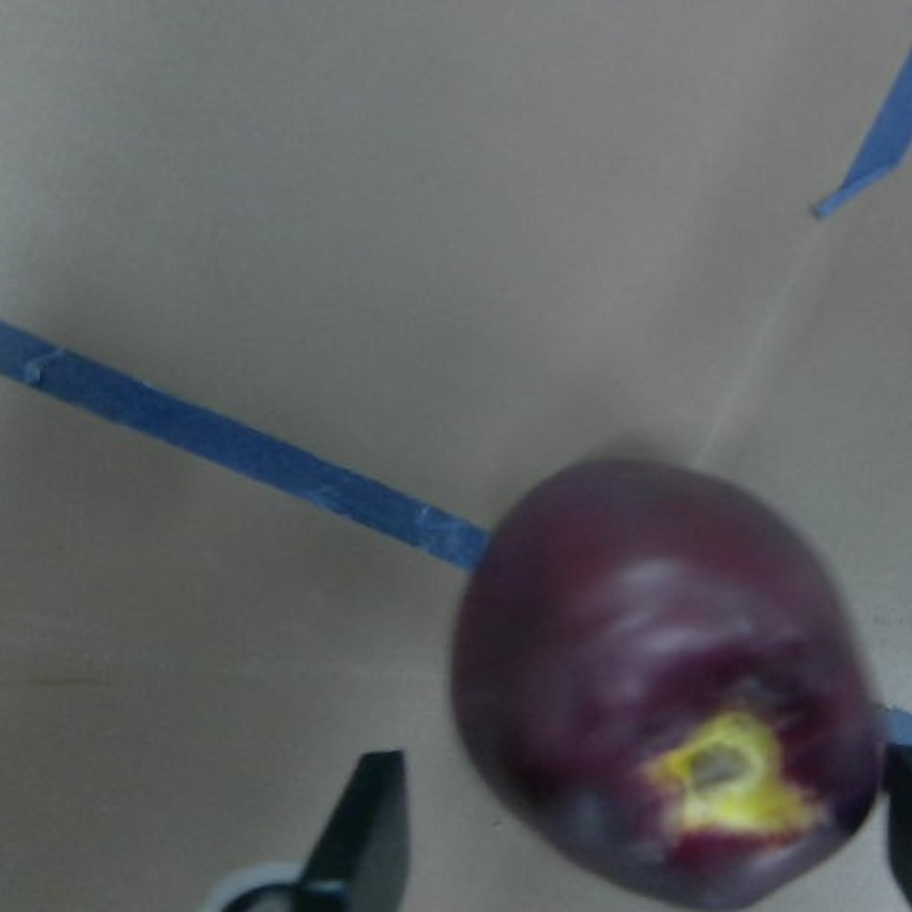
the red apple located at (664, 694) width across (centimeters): 9.0
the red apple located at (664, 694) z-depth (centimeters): 13.5
